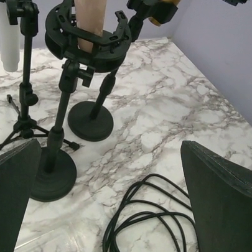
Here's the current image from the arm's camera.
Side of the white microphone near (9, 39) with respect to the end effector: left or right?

I'd say left.

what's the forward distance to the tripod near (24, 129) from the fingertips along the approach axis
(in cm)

18.9 centimeters forward.

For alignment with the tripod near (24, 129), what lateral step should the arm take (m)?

0.174 meters left, more or less.

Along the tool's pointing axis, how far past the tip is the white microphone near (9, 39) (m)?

0.257 meters ahead.

